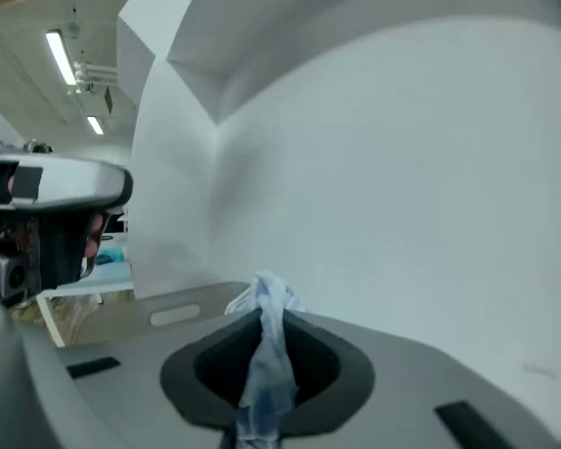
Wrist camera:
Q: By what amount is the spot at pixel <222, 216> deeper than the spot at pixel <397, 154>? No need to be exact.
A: Roughly 236mm
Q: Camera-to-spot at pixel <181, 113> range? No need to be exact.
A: Roughly 323mm
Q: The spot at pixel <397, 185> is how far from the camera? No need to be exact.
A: Roughly 120mm
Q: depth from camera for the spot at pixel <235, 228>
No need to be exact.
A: Roughly 311mm
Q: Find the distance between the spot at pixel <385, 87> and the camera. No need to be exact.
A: Roughly 115mm
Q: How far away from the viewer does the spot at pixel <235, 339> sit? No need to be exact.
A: Roughly 73mm
